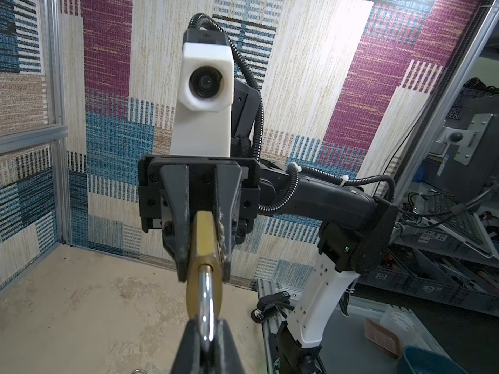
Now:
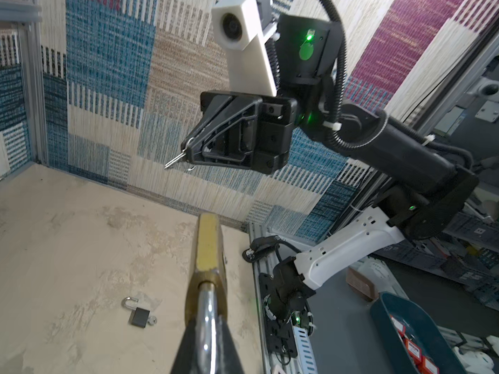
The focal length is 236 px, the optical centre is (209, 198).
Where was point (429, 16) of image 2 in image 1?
[379, 87]
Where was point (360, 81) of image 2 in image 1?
[333, 144]
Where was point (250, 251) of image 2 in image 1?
[257, 311]
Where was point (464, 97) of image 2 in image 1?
[435, 145]
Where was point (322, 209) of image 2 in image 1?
hidden
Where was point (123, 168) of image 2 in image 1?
[136, 240]
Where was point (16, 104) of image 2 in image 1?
[47, 198]
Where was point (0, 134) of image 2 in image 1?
[33, 225]
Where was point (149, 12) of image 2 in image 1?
[148, 117]
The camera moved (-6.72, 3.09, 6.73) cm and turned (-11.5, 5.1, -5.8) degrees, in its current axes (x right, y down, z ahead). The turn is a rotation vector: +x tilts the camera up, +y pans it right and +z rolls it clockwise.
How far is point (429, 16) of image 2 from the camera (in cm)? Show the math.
Same point in image 1: (379, 87)
Lens distortion: small, but non-square pixels can throw off triangulation
Depth by eye ≈ 51.5 cm
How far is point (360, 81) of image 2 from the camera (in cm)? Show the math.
Same point in image 1: (333, 144)
Lens distortion: small, but non-square pixels can throw off triangulation
Depth by eye ≈ 58.7 cm
